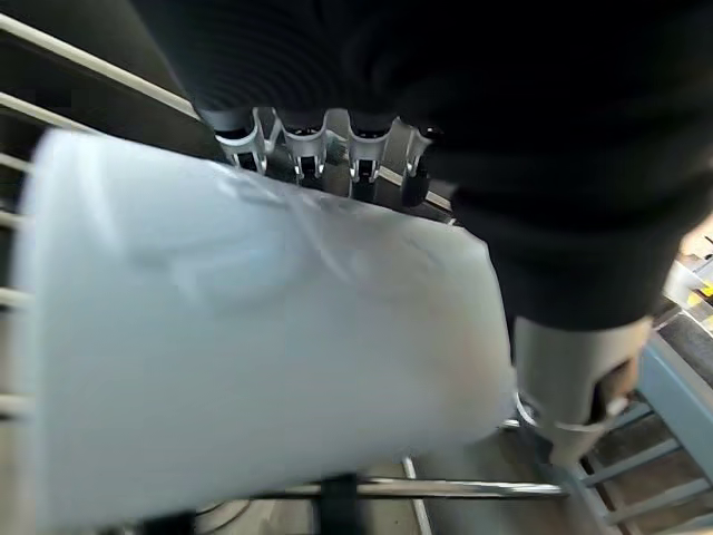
Weighing point (611, 190) against point (118, 234) for camera distance, the nearer is point (611, 190).
